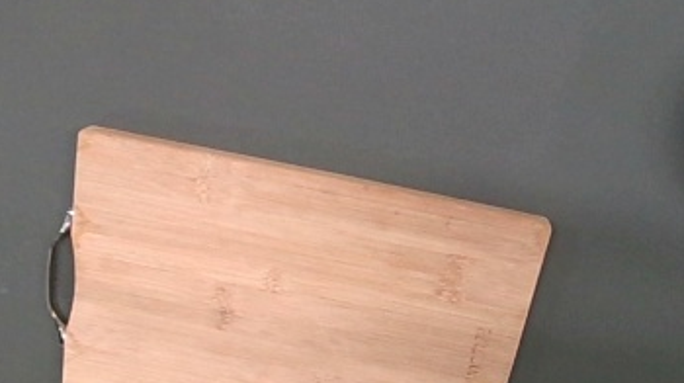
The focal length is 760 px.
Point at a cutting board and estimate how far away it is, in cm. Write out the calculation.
Position in the image: (278, 315)
Opposite edges: (74, 272), (510, 364)
Apparent size = √((510 - 74)² + (364 - 272)²) = 446 px
Physical size ≈ 32.5 cm
Distance from the camera = focal length × physical size / apparent size = 760 × 32.5 / 446 = 55.4 cm
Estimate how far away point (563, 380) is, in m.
0.558
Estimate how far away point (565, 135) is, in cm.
50.5
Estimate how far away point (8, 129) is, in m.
0.541
